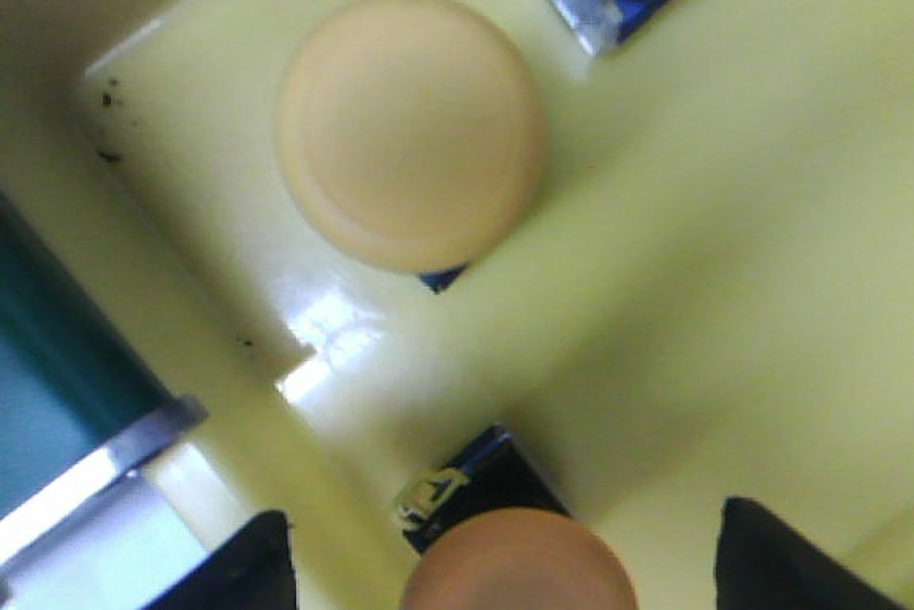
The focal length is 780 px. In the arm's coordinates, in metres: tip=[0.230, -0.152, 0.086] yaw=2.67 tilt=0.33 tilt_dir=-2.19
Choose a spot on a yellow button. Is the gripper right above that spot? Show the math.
Yellow button: pixel (414, 121)
Spot straight below the gripper: (519, 555)
Error right in the image ≈ -0.015 m
Error up in the image ≈ 0.067 m
Image right, in the arm's axes = (cos(yaw), sin(yaw)) = (cos(2.67), sin(2.67)) = (-0.891, 0.454)
Image up, in the arm's axes = (-sin(yaw), cos(yaw)) = (-0.454, -0.891)
Move = error right × image right + error up × image up = -0.015 × (-0.891, 0.454) + 0.067 × (-0.454, -0.891) = (-0.017, -0.067) m
Goal = tip + move = (0.230, -0.152) + (-0.017, -0.067) = (0.213, -0.219) m
Length of the move = √((-0.017)² + (-0.067)²) = 0.069 m
Lined up (within 0.02 m)? 0.069 ≥ 0.02, so no
